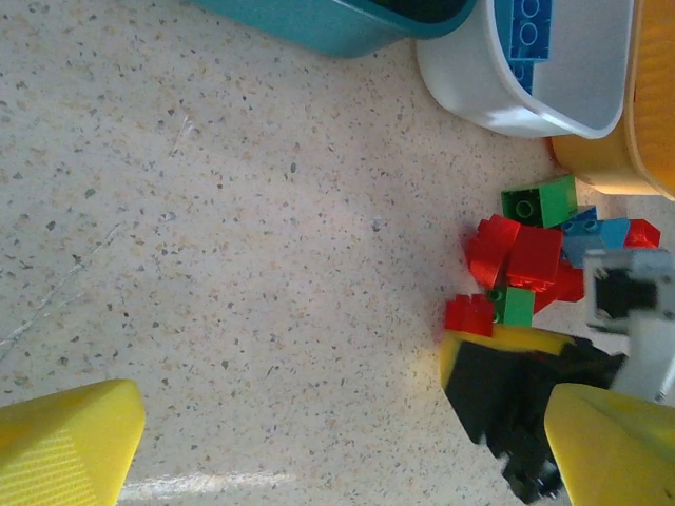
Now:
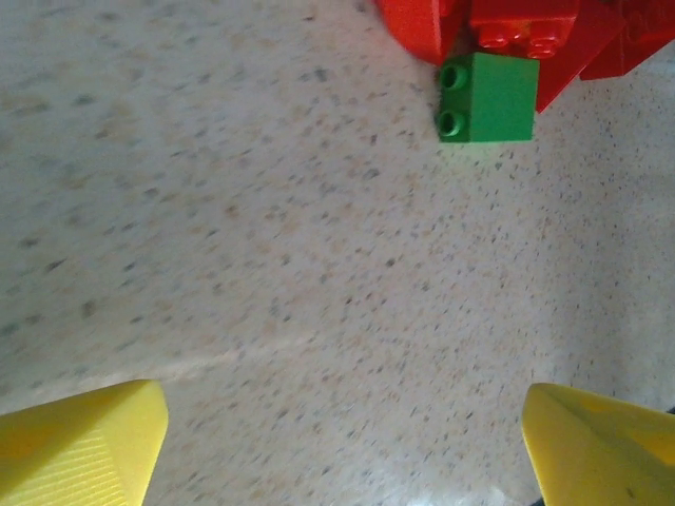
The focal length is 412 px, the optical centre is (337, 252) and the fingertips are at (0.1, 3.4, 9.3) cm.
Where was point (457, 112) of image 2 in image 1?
[498, 312]
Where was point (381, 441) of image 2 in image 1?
out of view
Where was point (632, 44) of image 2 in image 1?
[580, 288]
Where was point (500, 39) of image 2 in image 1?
[519, 283]
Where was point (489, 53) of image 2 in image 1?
[514, 287]
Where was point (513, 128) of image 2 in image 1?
[523, 321]
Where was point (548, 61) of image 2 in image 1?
[540, 292]
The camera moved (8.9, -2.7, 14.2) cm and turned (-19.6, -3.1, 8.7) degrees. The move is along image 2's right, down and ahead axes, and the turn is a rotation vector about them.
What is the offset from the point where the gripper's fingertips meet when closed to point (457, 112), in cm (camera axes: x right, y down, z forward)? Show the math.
Same point in image 1: (498, 312)
Lens distortion: small
Corrected for the turn = (498, 312) rotated by (19.6, 3.1, -8.7) degrees = (524, 142)
Shift in x = 524 − 457 = 67 px
Pixels from centre = 524 − 337 = 187 px
Depth = (focal length × move right − pixels from centre × move ahead) ÷ shift = (412 × 8.9 − 187 × 14.2) ÷ 67 = (3666.8 − 2655.4) ÷ 67 = 1011.4 ÷ 67 = 15.1 cm
Right of the camera = (x − centre x) × depth ÷ focal length = (457 − 337) × 15.1 ÷ 412 = 4.4 cm
Down from the camera = (y − centre y) × depth ÷ focal length = (112 − 252) × 15.1 ÷ 412 = -5.1 cm
Offset = (right, down, depth) − fingertips = (4.4, -5.1, 15.1) − (0.1, 3.4, 9.3) = (4.3, -8.5, 5.8) cm
Between the fingers? no
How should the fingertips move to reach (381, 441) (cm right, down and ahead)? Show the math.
Same point in image 1: out of view, so can't triangulate
Depth by eye ≈ 18.5 cm
Right of the camera = (x − centre x) × depth ÷ focal length = (381 − 337) × 18.5 ÷ 412 = 2.0 cm
Down from the camera = (y − centre y) × depth ÷ focal length = (441 − 252) × 18.5 ÷ 412 = 8.5 cm
Offset = (right, down, depth) − fingertips = (2.0, 8.5, 18.5) − (0.1, 3.4, 9.3) = (1.9, 5.1, 9.2) cm
Between the fingers? no
